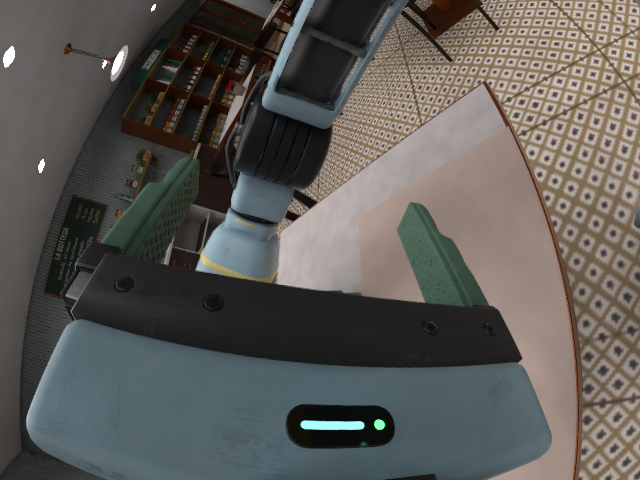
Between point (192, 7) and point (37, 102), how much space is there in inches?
213.66

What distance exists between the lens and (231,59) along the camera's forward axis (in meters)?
5.172

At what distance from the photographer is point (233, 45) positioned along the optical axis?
4937 millimetres

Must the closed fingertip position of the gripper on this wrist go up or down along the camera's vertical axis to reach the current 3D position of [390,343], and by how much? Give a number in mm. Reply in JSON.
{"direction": "down", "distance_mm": 45}

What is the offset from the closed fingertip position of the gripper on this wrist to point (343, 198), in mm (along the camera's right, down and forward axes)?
(54, -60, 438)

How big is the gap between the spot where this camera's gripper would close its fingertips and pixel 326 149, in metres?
0.164

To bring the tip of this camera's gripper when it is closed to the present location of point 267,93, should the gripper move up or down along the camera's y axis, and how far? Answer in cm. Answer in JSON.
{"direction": "up", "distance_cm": 11.3}

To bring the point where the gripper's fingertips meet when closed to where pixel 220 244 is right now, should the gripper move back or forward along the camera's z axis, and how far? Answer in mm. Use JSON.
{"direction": "forward", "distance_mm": 204}

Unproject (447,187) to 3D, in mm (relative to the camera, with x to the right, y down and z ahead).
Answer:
(173, -71, 377)

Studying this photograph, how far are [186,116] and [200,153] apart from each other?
3.907 feet

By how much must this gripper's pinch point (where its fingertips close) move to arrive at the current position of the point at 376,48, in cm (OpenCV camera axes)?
(5.5, -13.9, 6.3)

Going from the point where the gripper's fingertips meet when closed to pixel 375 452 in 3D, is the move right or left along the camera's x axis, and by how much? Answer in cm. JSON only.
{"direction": "right", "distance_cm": 1.7}

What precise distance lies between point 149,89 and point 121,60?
2267 millimetres

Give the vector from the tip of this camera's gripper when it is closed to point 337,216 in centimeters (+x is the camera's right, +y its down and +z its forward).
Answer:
(4.2, -2.4, 44.0)

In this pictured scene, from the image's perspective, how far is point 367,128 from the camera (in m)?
1.949

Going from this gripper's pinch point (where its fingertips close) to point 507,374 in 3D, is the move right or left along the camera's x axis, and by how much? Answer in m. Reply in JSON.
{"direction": "right", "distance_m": 0.054}

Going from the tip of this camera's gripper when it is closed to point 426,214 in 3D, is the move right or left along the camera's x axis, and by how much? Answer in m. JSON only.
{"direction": "right", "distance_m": 0.062}

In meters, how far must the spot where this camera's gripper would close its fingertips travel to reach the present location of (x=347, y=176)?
1.915

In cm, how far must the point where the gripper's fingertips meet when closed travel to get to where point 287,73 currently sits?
16.8

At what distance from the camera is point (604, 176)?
661 millimetres
